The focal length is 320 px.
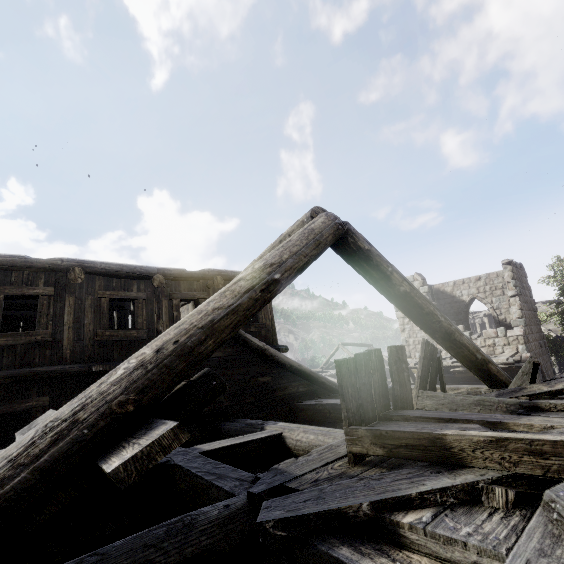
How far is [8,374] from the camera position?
7.11 meters

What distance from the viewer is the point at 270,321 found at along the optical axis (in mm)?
12608

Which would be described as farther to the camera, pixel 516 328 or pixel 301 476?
pixel 516 328

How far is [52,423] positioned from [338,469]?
2.23 meters

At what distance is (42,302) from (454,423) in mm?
9285

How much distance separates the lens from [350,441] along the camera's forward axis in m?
2.83

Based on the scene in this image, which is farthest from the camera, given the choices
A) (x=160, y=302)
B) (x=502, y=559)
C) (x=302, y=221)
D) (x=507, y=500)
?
(x=160, y=302)

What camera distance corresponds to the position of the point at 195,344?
2.63 m

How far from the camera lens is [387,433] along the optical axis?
2.60m

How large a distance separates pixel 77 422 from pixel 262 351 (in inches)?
265

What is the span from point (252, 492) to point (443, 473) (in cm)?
139

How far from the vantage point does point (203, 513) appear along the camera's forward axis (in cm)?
236

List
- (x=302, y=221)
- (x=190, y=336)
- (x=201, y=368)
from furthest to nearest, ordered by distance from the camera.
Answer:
(x=201, y=368) > (x=302, y=221) > (x=190, y=336)

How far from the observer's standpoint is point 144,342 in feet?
30.9

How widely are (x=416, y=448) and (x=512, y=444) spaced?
64cm

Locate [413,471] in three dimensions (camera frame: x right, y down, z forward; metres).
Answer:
(0.92, 1.32, 2.27)

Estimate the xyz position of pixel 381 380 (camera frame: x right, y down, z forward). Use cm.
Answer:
(103, 102, 336)

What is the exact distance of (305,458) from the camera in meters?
3.12

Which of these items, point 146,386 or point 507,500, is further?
point 146,386

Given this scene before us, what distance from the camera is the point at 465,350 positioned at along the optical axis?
18.5 ft

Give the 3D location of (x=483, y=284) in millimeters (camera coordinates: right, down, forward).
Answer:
(13498, 167, 21998)

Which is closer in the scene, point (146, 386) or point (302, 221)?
point (146, 386)

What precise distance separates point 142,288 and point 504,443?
31.9ft
